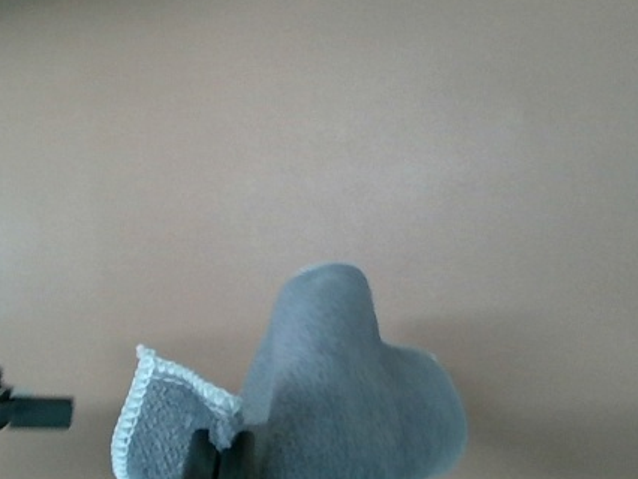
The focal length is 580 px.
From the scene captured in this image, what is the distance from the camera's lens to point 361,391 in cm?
19.2

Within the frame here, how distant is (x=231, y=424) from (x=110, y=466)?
56.4 centimetres

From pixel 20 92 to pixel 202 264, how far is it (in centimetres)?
32.7

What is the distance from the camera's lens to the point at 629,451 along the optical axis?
49.4cm

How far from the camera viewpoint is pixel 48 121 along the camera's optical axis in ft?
2.181

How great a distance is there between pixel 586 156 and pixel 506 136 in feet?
0.215

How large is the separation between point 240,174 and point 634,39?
36.5 cm

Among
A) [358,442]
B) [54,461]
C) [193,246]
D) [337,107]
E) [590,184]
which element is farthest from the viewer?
[54,461]

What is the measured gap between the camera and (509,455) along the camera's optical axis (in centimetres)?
51.8

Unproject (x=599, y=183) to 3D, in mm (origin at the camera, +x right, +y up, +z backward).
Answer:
(233, 47, -507)

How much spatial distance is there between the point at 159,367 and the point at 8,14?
704mm

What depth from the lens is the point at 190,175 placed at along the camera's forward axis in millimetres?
611

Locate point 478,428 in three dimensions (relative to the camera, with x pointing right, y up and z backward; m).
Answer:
(0.141, -0.169, -0.526)

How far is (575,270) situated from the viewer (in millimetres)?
510

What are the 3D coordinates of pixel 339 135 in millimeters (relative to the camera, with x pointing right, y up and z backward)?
(18, 101, -569)

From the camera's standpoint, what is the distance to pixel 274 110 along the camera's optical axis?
588 mm

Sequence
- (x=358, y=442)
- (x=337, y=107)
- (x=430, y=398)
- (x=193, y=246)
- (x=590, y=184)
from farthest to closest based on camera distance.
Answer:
(x=193, y=246)
(x=337, y=107)
(x=590, y=184)
(x=430, y=398)
(x=358, y=442)

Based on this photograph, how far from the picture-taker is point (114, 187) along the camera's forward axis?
637mm

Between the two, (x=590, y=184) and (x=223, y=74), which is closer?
(x=590, y=184)

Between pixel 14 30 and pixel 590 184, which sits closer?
pixel 590 184

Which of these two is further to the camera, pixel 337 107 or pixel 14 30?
pixel 14 30

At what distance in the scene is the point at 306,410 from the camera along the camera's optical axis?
176 millimetres

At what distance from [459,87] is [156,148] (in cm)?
31.7
